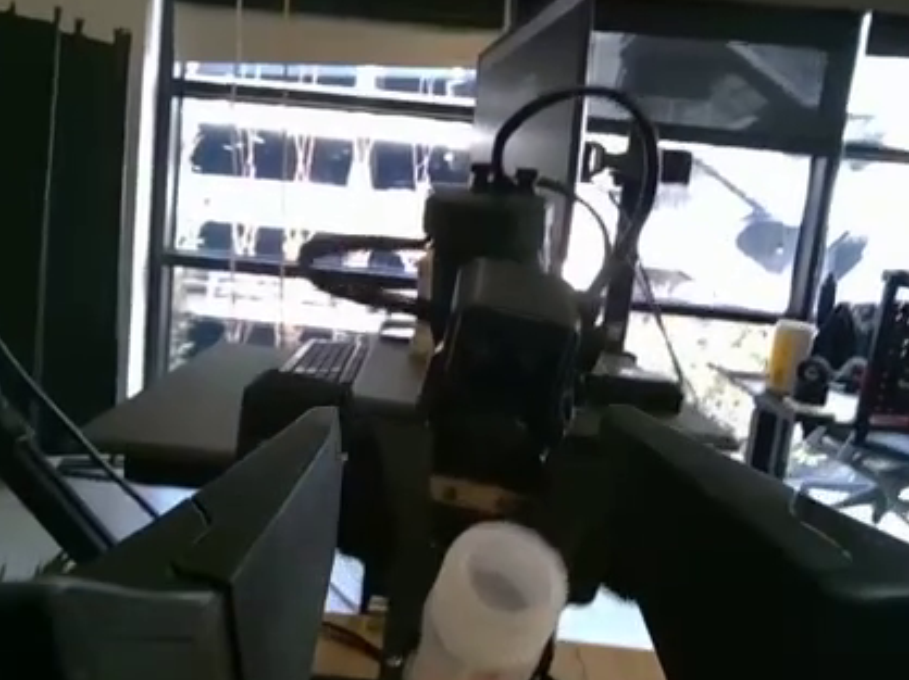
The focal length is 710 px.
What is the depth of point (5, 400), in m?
0.442
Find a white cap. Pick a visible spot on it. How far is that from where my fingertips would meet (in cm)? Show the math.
Where the fingertips would meet: at (482, 432), depth ≈ 10.9 cm
White cap: at (499, 594), depth ≈ 19.0 cm
Forward = object depth − fingertip depth = 19.0 − 10.9 = 8.1 cm
Right of the fingertips ≈ 1.2 cm
Down from the fingertips ≈ 5.8 cm
Straight-line distance = √(forward² + right² + down²) = √(8.1² + 1.2² + 5.8²) = 10.0 cm
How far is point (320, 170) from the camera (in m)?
3.471
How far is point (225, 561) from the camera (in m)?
0.061
